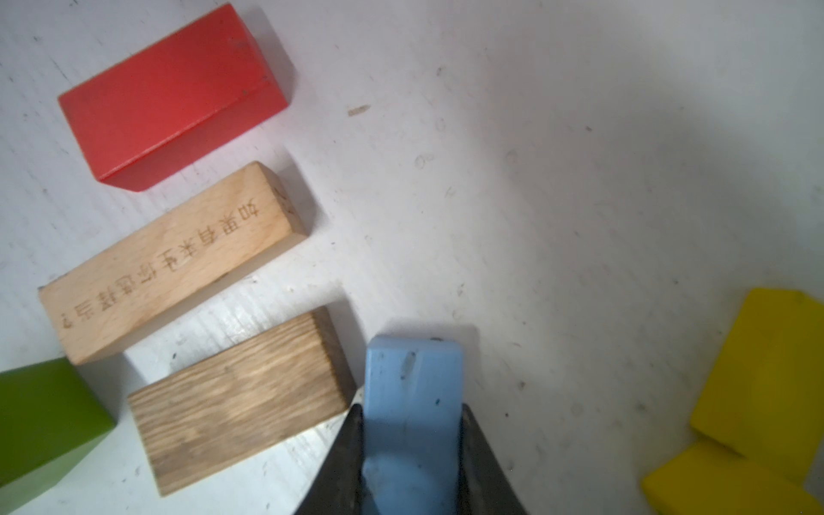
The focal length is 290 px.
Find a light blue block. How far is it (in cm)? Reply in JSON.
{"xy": [413, 394], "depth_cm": 8.4}
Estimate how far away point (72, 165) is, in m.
0.102
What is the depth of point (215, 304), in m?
0.099
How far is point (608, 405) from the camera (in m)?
0.098
